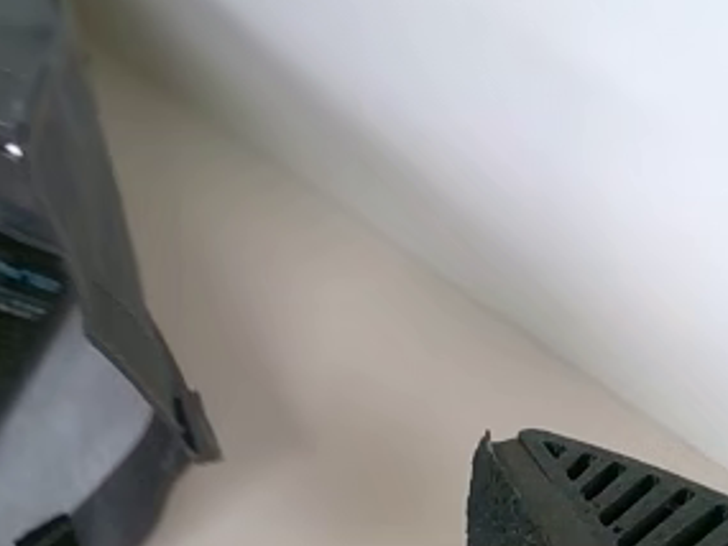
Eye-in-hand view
hey which is further back, pixel <203, 108> or pixel <404, 376>

Pixel <203, 108> lies farther out.

Estimate the true distance between pixel <254, 136> and pixel <570, 195>.

It comes to 18.5 centimetres.

which is nearer, pixel <412, 429> or pixel <213, 182>

Pixel <412, 429> is nearer the lens.

What depth does the camera see pixel <619, 353> at?

Roughly 43.8 centimetres from the viewpoint.

depth from camera for pixel <570, 195>

The depth is 40.7 centimetres.

99 centimetres — is pixel <254, 136> closer than that to the camera?

Yes.

how far is pixel <213, 182> from pixel <412, 429> in real life

About 17.1 centimetres apart.

